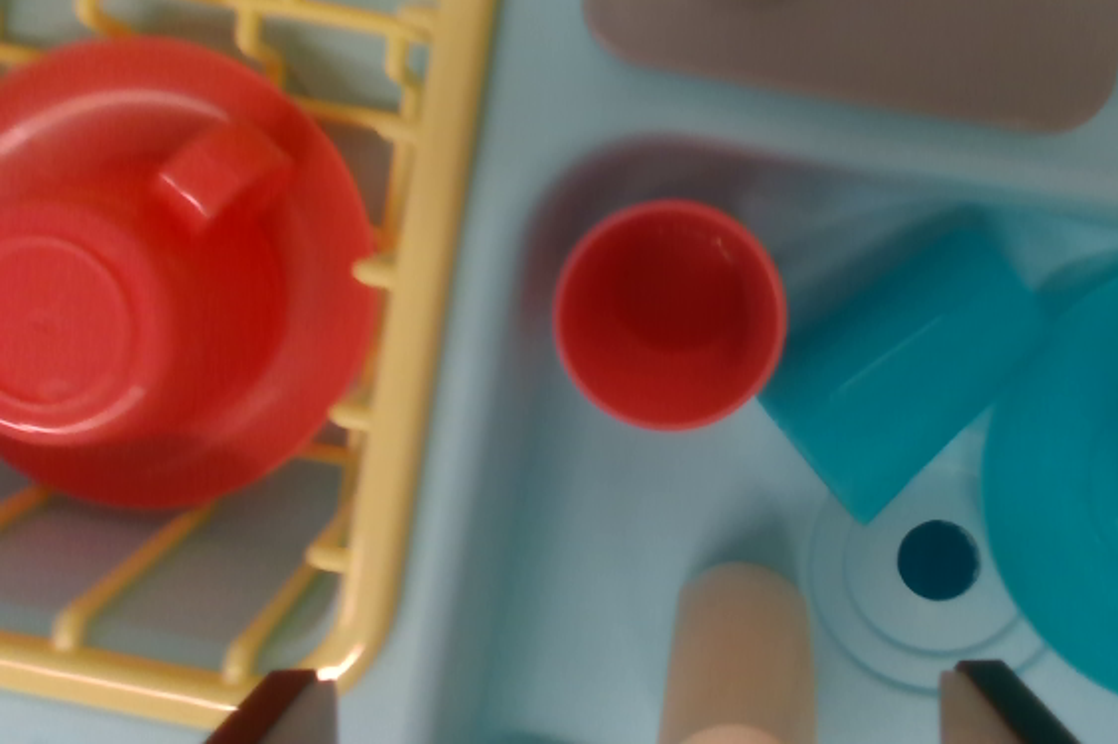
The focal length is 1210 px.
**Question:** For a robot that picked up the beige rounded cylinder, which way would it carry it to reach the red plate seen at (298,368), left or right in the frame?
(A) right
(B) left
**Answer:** B

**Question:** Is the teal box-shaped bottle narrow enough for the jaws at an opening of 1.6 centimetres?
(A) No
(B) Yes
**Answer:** A

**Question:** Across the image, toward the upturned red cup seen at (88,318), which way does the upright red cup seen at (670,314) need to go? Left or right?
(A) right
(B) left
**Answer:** B

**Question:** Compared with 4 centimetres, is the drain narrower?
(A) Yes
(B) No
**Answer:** A

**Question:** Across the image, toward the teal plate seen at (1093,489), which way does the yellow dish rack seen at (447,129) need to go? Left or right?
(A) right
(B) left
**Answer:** A

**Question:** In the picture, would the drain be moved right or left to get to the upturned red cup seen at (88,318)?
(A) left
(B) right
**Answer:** A

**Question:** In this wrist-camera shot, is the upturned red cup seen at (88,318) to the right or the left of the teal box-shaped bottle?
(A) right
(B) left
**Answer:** B

